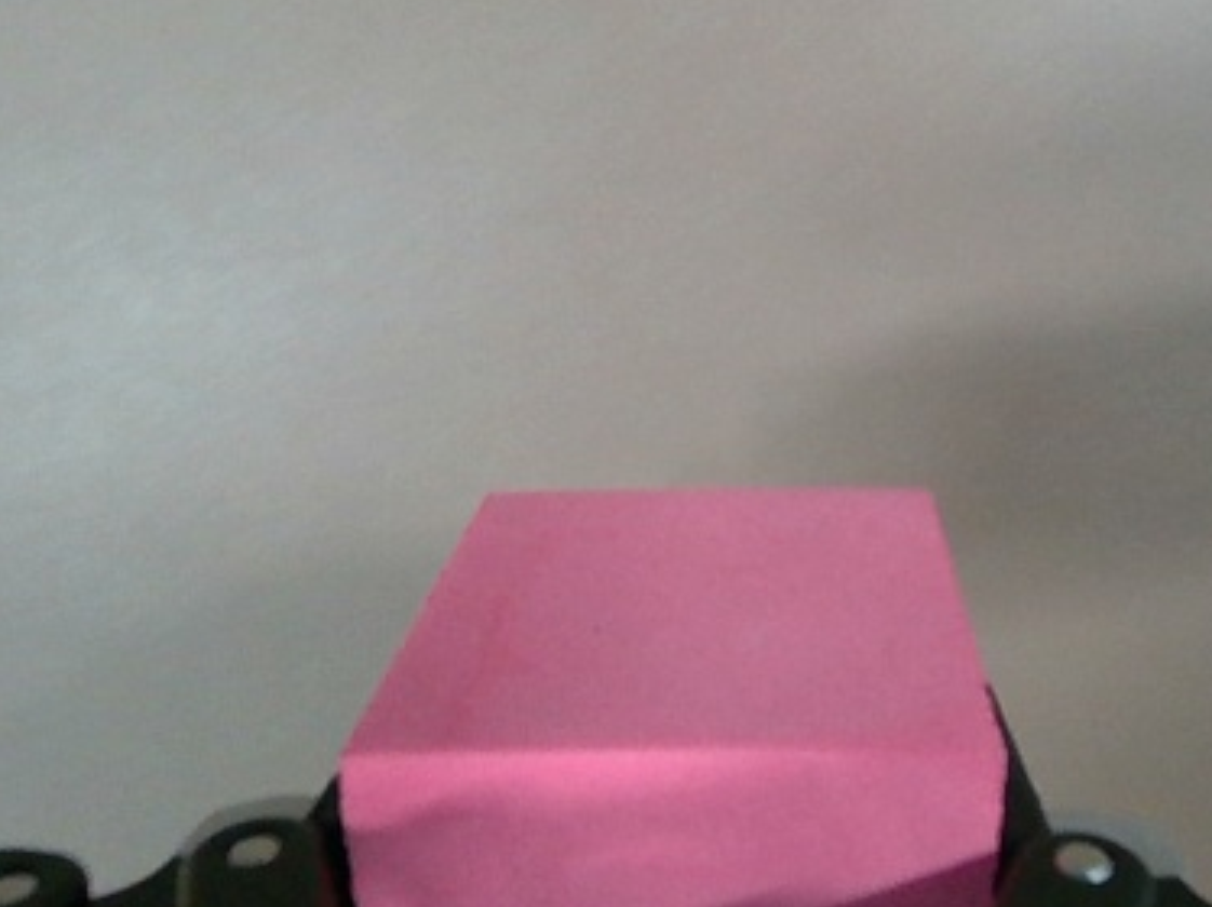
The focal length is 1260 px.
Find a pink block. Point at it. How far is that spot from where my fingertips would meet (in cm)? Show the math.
Where the fingertips would meet: pixel (699, 773), depth ≈ 16.4 cm
Pink block: pixel (678, 753), depth ≈ 11.3 cm
Ahead = object depth − fingertip depth = 11.3 − 16.4 = -5.1 cm
Right of the fingertips ≈ 0.1 cm
Down from the fingertips ≈ -2.1 cm
Distance = √(ahead² + right² + down²) = √((-5.1)² + 0.1² + (-2.1)²) = 5.5 cm
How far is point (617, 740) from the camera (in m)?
0.11
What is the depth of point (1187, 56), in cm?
30.8
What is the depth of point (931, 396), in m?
0.31
